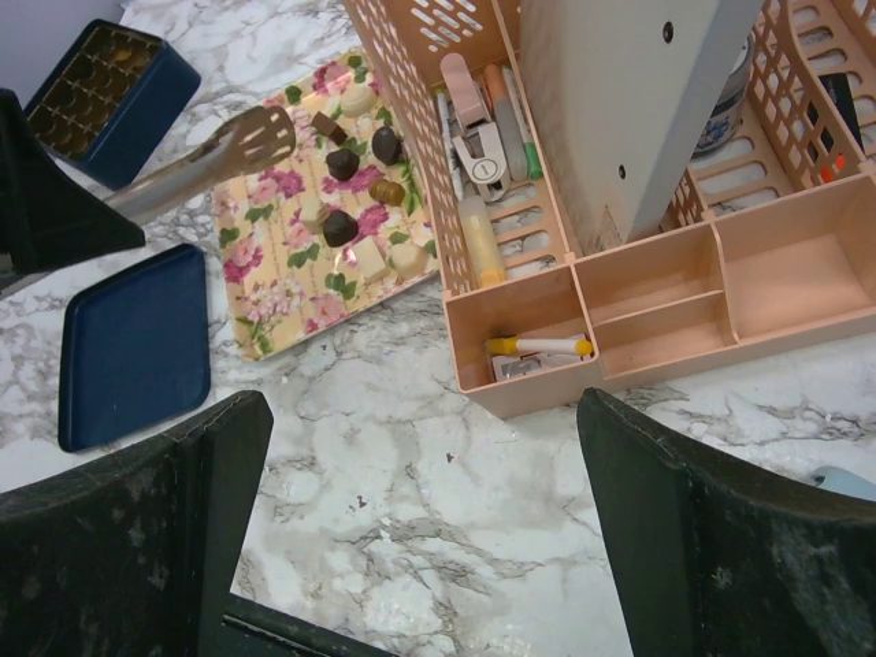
With sorted(objs, key=lambda o: -o.x), would the floral tray near (293, 286) appear after or before a detection at the image's centre column? Answer in JSON. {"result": "after"}
If this image were split down the middle into two tiles, which tile would lack the part of the floral tray near (293, 286), right or left? Answer in JSON. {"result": "right"}
